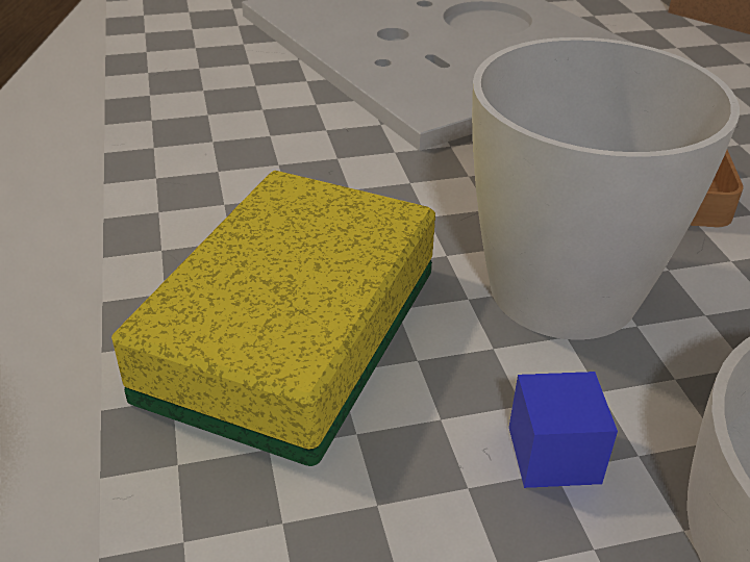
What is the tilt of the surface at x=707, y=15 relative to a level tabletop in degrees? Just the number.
90
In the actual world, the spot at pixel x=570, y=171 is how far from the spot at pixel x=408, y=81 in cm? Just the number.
18.5
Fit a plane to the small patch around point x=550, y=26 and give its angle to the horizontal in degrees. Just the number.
0
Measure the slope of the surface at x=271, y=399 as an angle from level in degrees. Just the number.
89
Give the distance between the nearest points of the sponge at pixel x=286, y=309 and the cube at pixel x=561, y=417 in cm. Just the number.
4.3
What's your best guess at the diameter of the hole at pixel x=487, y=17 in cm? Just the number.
4.7
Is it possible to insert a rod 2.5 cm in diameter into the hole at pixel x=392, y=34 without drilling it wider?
no
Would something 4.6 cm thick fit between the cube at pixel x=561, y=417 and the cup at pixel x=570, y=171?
no
